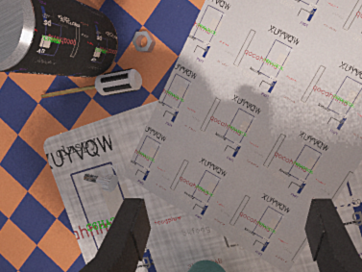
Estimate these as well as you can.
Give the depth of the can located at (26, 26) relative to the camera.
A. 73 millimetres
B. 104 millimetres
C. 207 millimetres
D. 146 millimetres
C

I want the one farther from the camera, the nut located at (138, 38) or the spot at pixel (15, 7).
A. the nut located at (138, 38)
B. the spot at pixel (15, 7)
A

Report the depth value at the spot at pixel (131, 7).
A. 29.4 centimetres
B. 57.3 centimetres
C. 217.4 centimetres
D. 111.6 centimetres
A

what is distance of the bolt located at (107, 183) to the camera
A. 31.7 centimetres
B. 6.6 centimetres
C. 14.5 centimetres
A

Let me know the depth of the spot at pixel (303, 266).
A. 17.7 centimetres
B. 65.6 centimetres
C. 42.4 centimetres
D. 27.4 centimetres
D

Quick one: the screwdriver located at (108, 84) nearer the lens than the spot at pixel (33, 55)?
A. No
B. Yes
A

